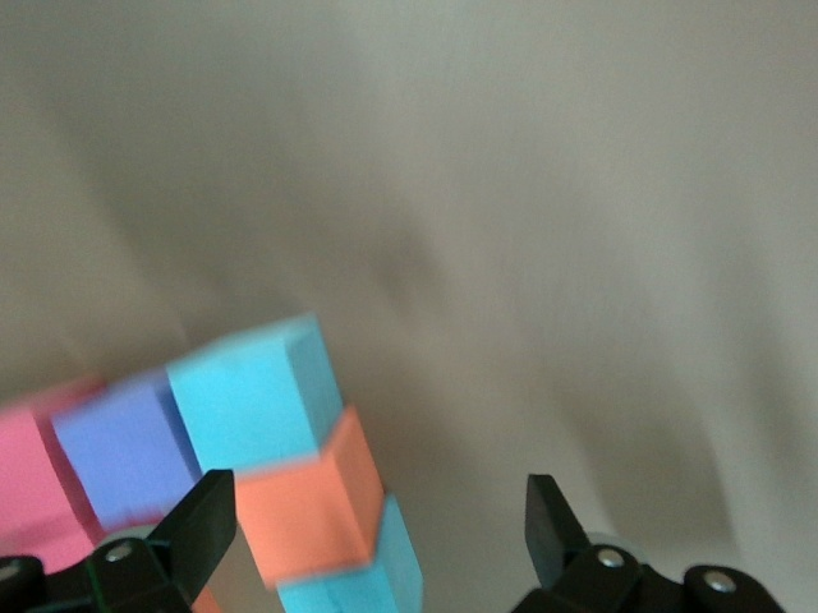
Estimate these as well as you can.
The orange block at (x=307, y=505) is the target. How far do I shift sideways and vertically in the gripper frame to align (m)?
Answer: left: 0.041m, down: 0.038m
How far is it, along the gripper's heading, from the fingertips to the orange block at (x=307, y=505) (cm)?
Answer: around 7.3cm
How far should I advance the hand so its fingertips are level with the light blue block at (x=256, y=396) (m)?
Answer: around 0.071m
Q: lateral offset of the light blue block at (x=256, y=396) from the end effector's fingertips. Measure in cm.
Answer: left: 6.4cm
